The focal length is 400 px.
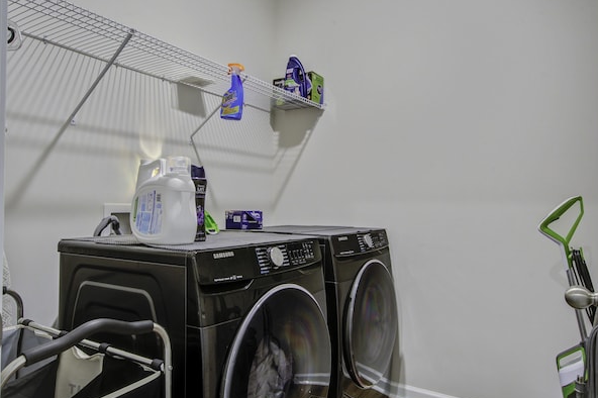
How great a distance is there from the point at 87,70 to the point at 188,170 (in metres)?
0.68

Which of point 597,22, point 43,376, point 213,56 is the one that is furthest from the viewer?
point 213,56

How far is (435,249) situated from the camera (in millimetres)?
2059

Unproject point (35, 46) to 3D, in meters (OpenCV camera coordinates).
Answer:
(-0.94, -0.54, 1.43)

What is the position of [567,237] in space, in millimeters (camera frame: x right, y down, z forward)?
(1093, 158, 1623)

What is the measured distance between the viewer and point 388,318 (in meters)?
1.94

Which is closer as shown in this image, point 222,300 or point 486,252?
point 222,300

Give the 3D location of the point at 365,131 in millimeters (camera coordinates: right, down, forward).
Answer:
(377, -382, 2272)

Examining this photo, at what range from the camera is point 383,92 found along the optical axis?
2221 millimetres

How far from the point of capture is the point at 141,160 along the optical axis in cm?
173

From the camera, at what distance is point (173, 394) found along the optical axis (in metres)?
1.03

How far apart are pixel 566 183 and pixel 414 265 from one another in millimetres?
792

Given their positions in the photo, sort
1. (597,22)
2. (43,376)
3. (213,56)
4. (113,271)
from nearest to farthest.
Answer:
1. (43,376)
2. (113,271)
3. (597,22)
4. (213,56)

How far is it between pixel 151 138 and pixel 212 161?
41 centimetres

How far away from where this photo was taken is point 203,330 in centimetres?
101

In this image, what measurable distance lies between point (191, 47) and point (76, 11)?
0.78 meters

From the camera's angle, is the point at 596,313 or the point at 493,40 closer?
the point at 596,313

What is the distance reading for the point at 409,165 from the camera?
2.13 m

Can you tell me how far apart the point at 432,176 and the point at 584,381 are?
1094 millimetres

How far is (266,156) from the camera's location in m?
2.57

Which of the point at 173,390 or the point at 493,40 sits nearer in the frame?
the point at 173,390

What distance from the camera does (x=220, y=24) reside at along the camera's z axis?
221 cm

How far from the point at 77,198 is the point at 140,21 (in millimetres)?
827
